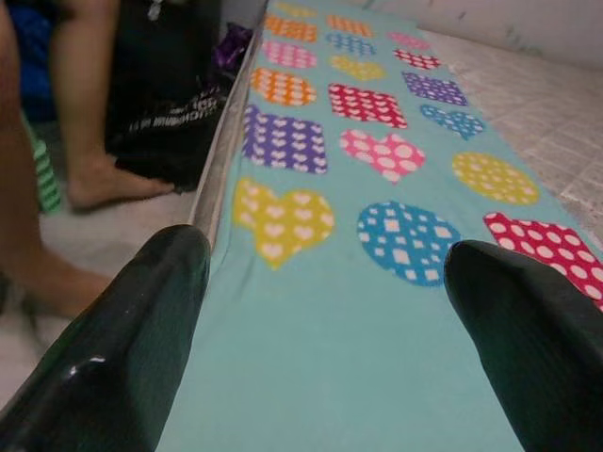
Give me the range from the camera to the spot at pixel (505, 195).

54.3 centimeters

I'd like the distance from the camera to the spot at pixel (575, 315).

6.3 centimeters

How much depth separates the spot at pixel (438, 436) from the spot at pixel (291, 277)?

8.2 centimeters

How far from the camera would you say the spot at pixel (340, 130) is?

58.4 centimeters

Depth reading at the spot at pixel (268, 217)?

39.7 centimeters

